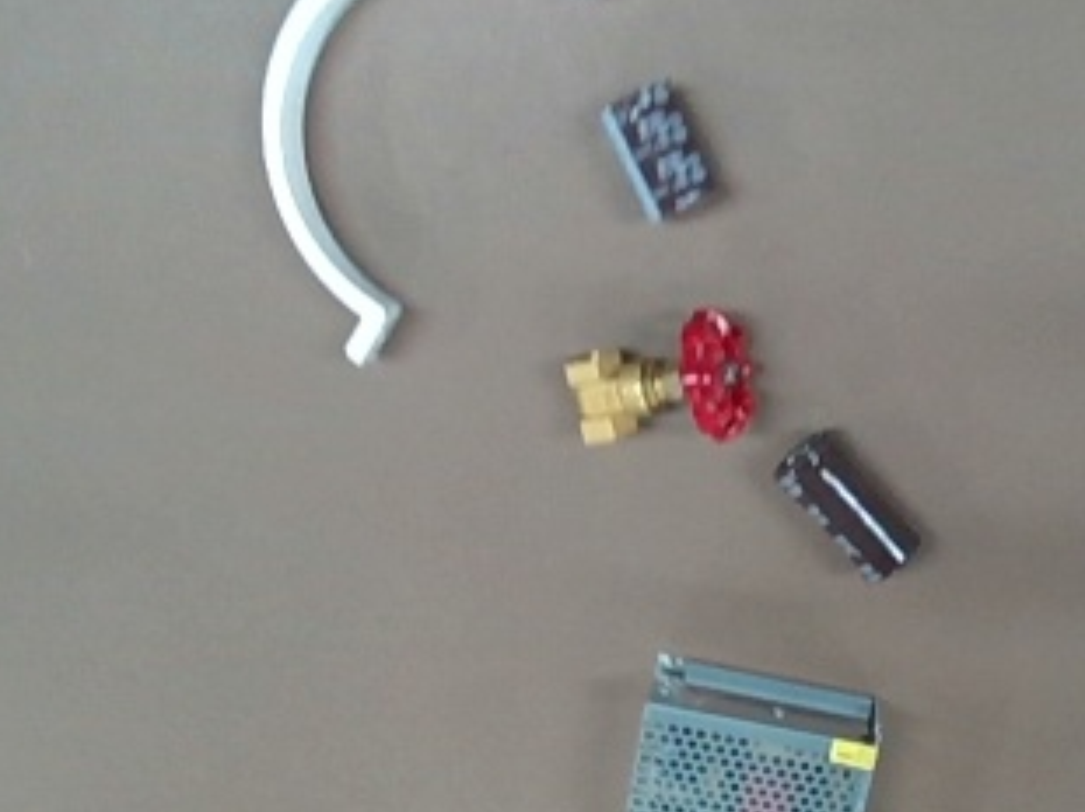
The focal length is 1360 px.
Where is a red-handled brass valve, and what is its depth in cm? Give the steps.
Location: (621, 386)
Opposite edges: (568, 378), (754, 373)
Size in the image = √((754 − 568)² + (378 − 373)²) = 186 px
Real size ≈ 7.5 cm
Depth = focal length × real size ÷ size in the image = 1360 × 7.5 ÷ 186 = 54.8 cm
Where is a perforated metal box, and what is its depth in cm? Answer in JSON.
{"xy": [754, 768], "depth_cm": 57.4}
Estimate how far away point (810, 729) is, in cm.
57.0
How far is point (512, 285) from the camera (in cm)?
56.2
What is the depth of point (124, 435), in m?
0.595
